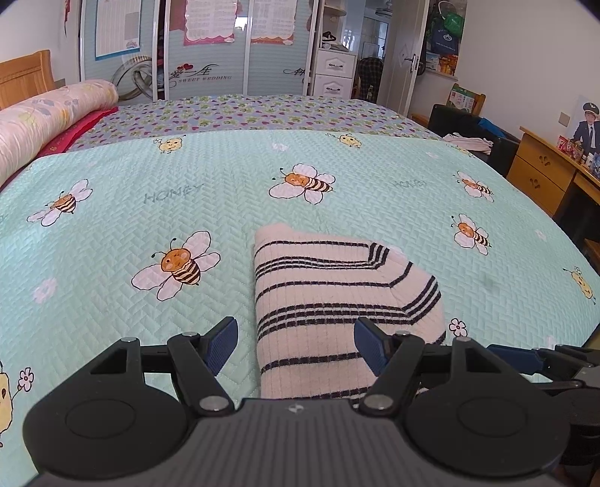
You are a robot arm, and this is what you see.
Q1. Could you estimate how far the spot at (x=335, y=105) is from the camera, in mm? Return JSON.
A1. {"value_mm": 1285}

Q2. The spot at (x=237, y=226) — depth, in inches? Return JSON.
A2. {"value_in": 18.1}

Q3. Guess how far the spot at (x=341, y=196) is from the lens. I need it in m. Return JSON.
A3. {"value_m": 0.565}

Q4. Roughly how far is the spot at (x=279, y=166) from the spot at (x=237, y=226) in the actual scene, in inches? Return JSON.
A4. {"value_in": 10.3}

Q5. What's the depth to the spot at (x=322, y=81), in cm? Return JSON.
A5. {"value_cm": 211.9}

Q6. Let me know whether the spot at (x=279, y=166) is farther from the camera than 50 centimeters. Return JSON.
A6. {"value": true}

